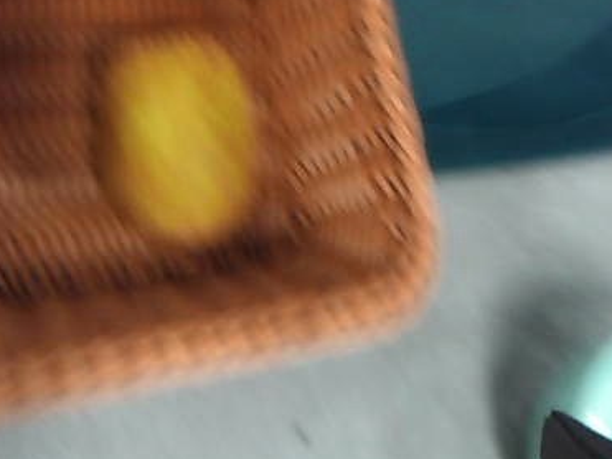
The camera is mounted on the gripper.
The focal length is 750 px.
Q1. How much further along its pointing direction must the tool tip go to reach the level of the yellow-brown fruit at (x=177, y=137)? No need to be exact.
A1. ~0.14 m

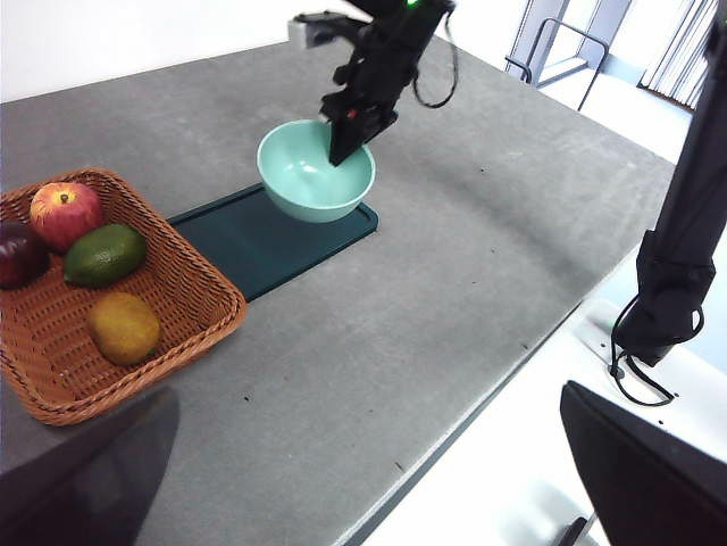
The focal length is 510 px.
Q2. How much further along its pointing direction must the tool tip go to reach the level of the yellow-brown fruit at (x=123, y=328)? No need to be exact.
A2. ~0.32 m

